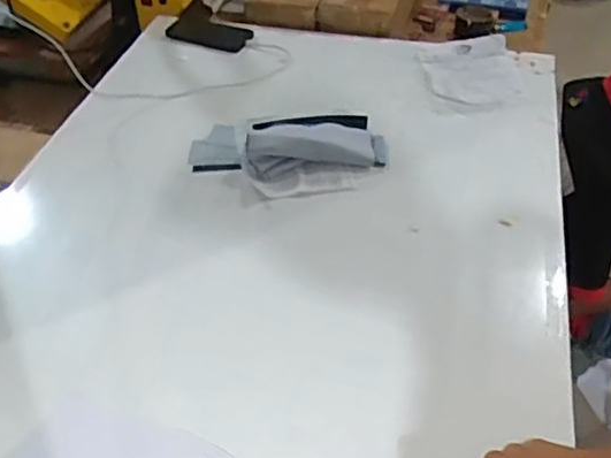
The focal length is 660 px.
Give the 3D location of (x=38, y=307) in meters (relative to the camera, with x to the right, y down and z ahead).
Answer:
(-0.325, 0.096, 0.797)

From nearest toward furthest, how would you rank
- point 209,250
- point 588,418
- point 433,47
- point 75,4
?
point 209,250
point 433,47
point 75,4
point 588,418

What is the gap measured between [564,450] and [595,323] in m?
0.929

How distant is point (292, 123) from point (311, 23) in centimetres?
35.6

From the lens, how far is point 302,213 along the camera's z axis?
0.931 m

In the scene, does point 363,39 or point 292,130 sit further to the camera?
point 363,39

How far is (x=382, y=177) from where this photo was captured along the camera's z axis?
38.68 inches

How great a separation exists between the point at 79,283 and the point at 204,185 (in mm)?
229

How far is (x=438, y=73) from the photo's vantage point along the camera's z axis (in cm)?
116.7

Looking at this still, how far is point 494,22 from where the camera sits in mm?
1505

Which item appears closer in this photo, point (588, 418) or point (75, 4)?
point (75, 4)

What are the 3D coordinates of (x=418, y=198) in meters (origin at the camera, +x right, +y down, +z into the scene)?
(0.162, -0.044, 0.954)

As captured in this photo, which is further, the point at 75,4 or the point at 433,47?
the point at 75,4

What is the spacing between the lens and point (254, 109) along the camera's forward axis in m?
1.117

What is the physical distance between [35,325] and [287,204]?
1.209 feet

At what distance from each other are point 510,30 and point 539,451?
3.976 feet

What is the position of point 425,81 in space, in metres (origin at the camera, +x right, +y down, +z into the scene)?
(0.208, -0.257, 1.149)

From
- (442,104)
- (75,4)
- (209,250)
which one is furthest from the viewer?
(75,4)

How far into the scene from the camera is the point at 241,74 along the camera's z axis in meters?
1.250

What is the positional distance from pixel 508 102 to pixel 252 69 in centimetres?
46.9

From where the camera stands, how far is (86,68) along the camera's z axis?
1456 millimetres

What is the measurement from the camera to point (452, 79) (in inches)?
45.13

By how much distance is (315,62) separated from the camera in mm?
1229
